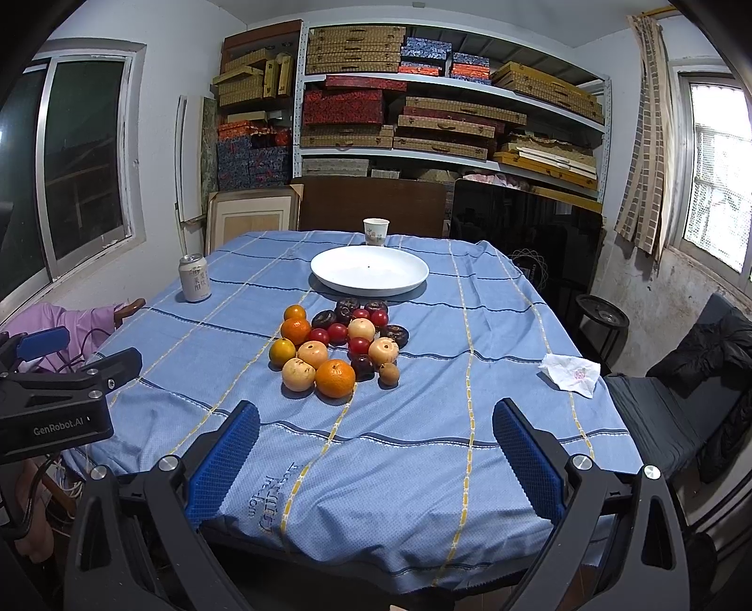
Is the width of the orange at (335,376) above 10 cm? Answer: No.
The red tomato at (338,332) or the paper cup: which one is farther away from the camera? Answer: The paper cup.
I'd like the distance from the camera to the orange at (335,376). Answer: 32.1 cm.
